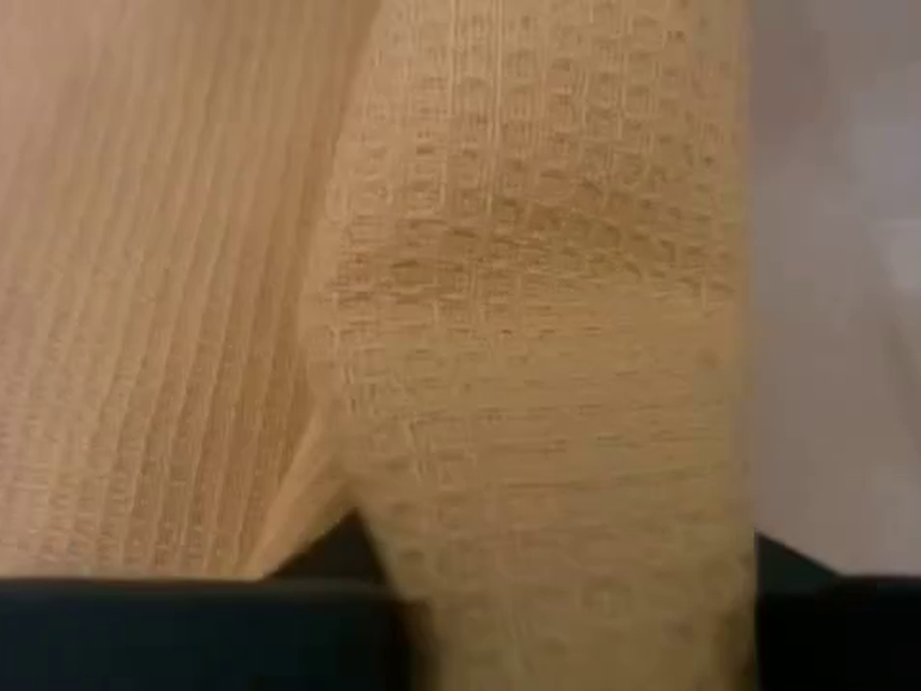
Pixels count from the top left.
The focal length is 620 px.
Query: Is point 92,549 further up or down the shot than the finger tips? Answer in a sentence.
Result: In the shot, point 92,549 appears further down.
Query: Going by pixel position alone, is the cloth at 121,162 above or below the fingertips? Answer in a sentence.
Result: In the image, the cloth at 121,162 is above the fingertips.
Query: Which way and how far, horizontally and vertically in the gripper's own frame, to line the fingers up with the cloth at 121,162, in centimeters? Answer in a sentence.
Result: In the gripper's frame, pointing the fingers straight at the cloth at 121,162 calls for a shift of 7.0 cm left and 5.0 cm up.
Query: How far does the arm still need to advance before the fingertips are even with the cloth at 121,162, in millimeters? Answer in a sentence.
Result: Depth-wise, along the approach, the cloth at 121,162 lies in front of the fingers by 20 mm.
